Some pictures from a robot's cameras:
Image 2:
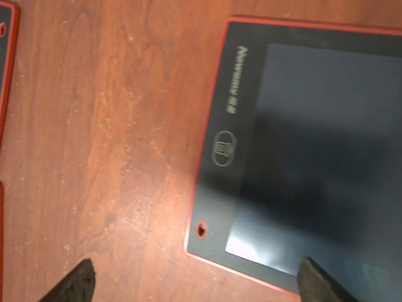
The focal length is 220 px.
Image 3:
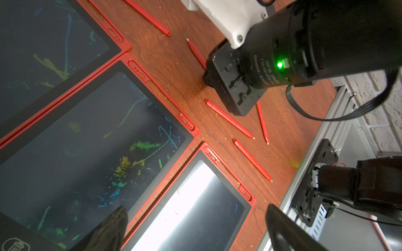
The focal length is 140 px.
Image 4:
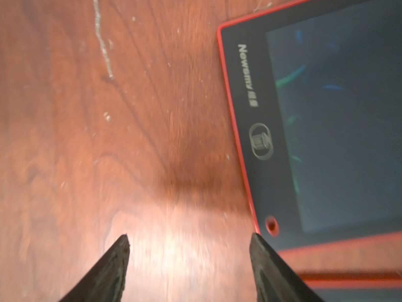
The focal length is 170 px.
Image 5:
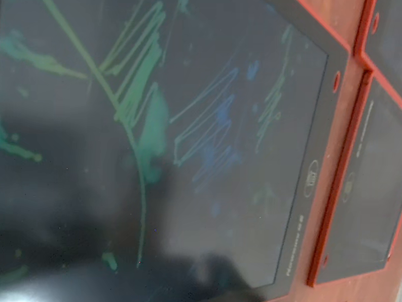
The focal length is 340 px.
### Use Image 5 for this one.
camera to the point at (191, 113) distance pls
Approximately 5 inches.

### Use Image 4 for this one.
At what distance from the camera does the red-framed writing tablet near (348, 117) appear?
Approximately 4 inches.

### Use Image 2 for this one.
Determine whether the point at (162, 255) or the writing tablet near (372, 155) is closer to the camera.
The writing tablet near (372, 155).

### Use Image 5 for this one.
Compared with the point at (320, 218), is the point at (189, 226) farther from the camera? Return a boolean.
False

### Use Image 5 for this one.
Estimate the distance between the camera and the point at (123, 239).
Approximately 4 inches.

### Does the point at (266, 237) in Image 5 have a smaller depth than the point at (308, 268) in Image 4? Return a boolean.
False

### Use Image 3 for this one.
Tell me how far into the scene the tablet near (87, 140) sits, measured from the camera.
Approximately 6 inches.

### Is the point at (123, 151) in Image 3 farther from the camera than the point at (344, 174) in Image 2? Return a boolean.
True

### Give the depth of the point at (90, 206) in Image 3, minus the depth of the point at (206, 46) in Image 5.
1 inch.

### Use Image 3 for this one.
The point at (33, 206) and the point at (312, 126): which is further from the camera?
The point at (312, 126).

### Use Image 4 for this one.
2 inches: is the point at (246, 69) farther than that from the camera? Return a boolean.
True

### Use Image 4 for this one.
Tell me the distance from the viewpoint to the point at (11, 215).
Approximately 5 inches.

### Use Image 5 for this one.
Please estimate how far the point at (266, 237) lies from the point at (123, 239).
Approximately 4 inches.

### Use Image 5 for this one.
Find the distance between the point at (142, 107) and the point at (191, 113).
Approximately 1 inch.

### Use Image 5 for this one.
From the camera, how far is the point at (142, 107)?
Approximately 4 inches.

